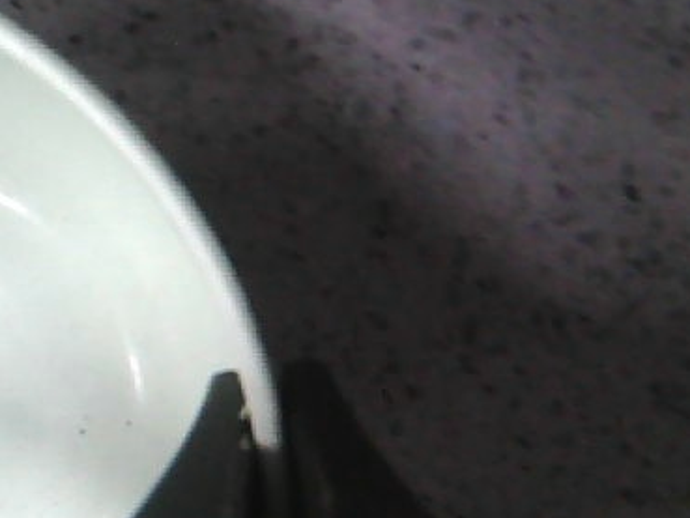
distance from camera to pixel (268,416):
4.0 inches
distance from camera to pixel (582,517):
6.6 inches
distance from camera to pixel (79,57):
6.6 inches
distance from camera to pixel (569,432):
6.6 inches
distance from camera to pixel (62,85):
4.5 inches
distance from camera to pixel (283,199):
6.6 inches
